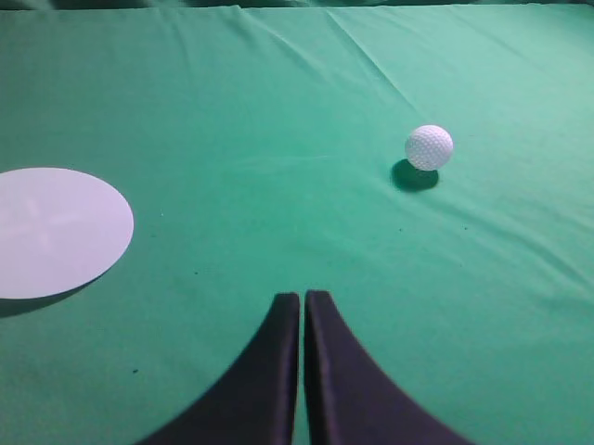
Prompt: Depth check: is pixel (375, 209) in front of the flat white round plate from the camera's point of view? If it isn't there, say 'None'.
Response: No.

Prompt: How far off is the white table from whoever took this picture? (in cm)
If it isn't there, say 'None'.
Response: None

